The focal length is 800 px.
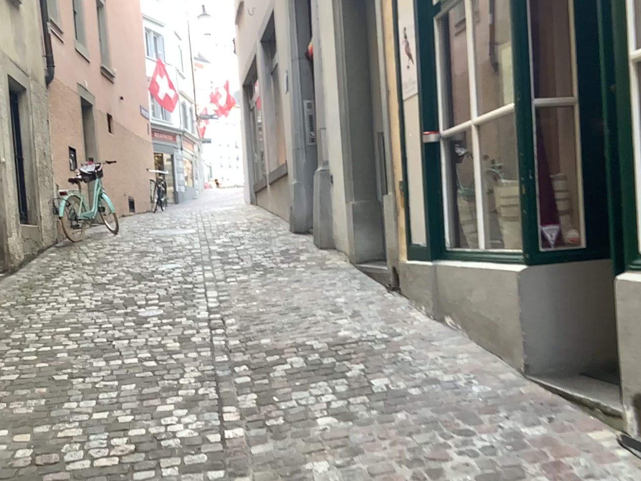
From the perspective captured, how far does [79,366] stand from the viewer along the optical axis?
15.4ft

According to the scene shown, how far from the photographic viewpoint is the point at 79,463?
3249mm

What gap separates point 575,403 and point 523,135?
4.39ft

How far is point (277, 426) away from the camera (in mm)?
3530

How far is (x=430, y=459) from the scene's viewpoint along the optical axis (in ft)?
9.94

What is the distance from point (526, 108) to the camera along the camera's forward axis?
397 centimetres

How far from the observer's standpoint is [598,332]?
4.02m

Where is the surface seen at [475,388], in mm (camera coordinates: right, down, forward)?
(735, 704, 3771)

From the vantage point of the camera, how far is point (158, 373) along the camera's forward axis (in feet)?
14.6

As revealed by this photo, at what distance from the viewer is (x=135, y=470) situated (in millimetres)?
3146

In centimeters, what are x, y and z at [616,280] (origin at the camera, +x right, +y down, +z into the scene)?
(113, 15, 303)

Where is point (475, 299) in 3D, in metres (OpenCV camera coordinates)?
(0.88, 0.34, 4.54)

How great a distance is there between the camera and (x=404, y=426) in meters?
3.39
